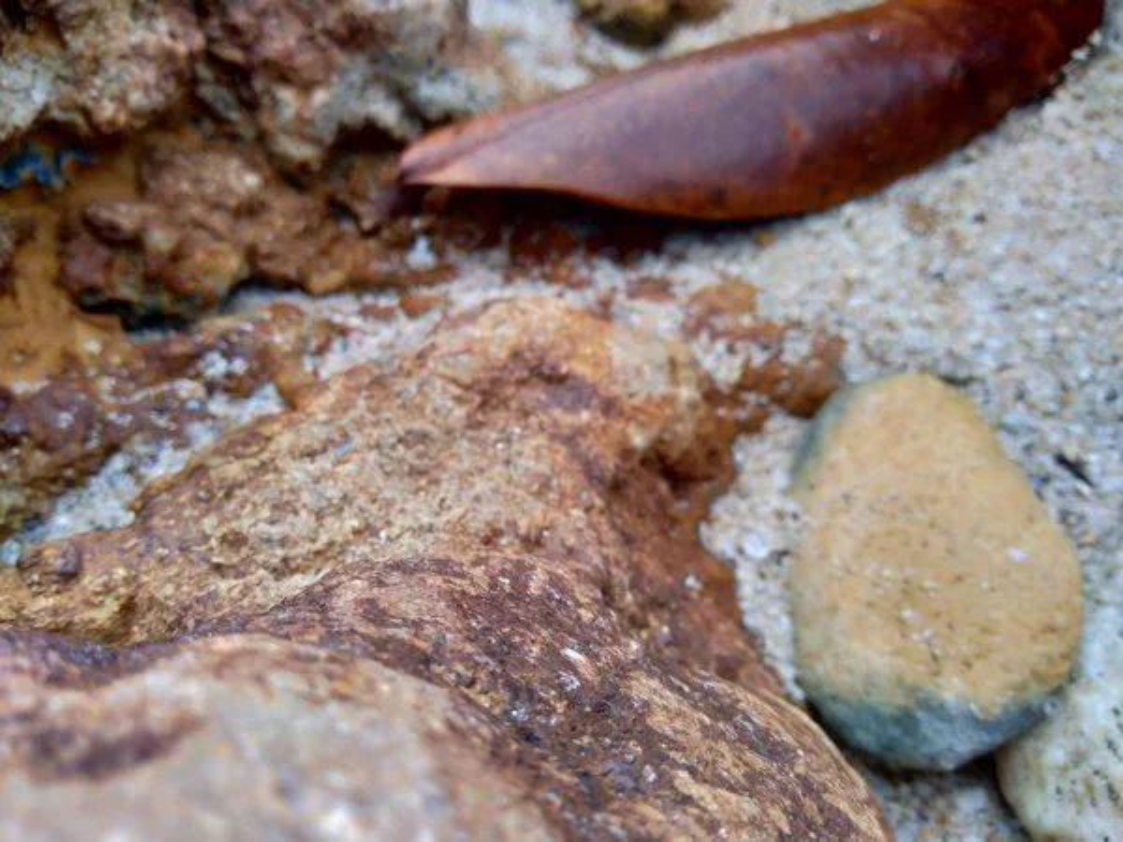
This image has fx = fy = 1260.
Set the gripper width for the small stone at [927, 580]: how wide is it, in cm? Roughly is fine. Write numbers in words. Answer: Three centimetres
